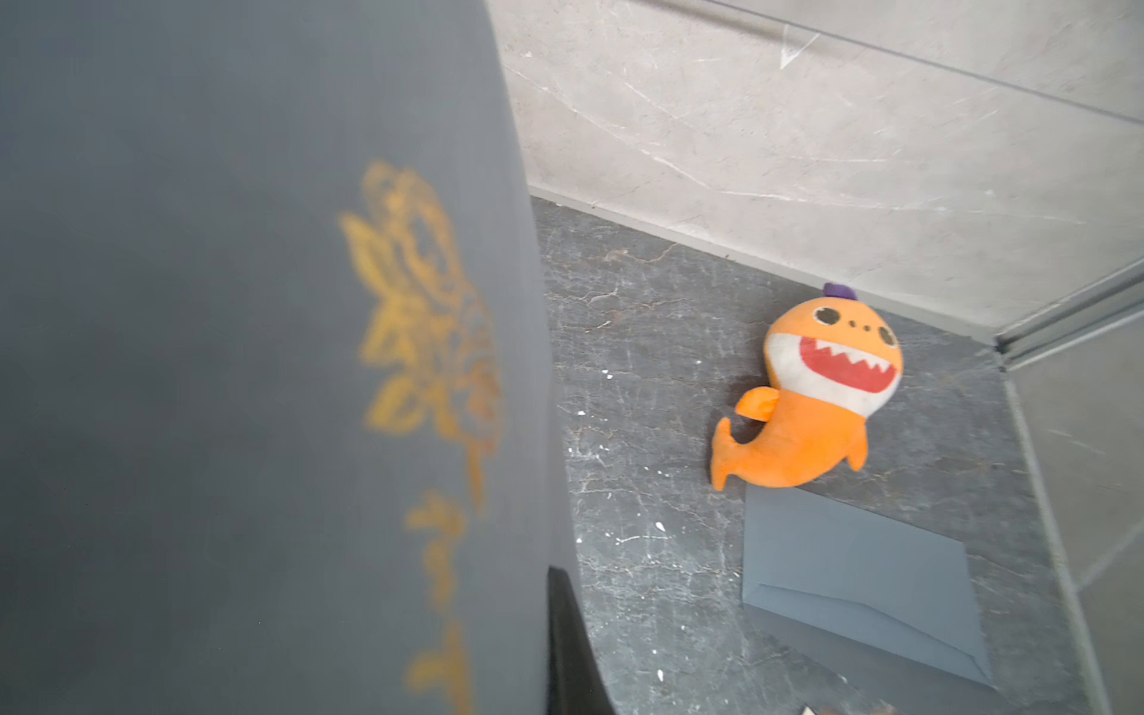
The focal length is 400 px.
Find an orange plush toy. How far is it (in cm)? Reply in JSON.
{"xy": [832, 351], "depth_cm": 37.8}
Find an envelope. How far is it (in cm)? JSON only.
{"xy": [855, 584], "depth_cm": 36.7}
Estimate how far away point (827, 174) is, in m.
0.45
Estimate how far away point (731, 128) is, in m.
0.44
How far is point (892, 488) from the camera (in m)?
0.41
